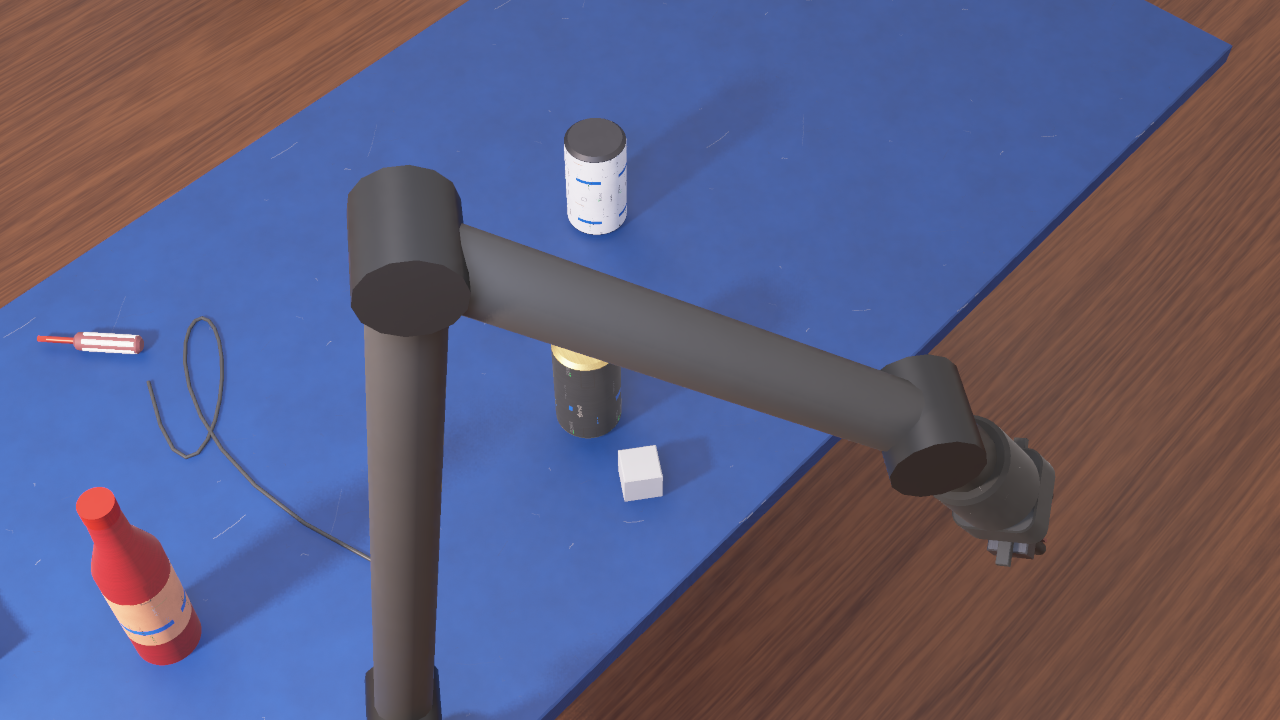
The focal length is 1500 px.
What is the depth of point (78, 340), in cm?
155.1
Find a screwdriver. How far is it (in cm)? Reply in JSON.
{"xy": [100, 342], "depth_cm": 154.9}
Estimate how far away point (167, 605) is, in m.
1.289
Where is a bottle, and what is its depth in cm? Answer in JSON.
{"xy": [138, 582], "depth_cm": 124.3}
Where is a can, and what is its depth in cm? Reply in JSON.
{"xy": [585, 393], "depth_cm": 143.5}
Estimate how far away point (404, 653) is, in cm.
106.2
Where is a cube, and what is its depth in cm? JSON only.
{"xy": [640, 473], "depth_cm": 143.3}
